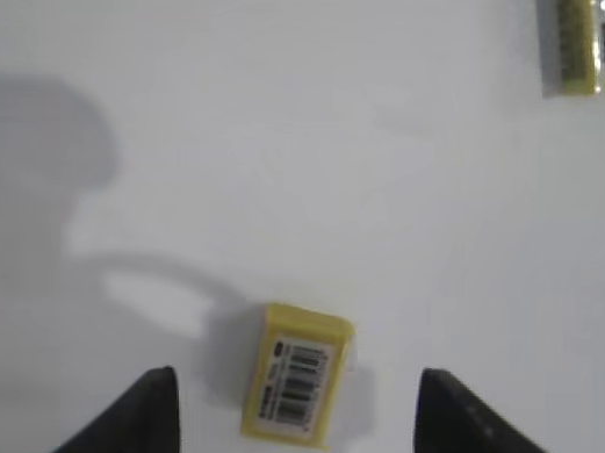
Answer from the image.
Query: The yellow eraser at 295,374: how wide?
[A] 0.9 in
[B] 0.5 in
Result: A
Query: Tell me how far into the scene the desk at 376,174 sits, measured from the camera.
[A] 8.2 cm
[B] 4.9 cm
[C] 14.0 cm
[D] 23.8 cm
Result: C
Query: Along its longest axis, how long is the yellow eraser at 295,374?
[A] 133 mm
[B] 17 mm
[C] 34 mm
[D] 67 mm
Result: C
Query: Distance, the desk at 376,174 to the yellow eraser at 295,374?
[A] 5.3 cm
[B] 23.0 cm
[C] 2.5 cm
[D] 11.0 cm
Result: A
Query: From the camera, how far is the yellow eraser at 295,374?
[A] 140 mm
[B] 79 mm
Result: A
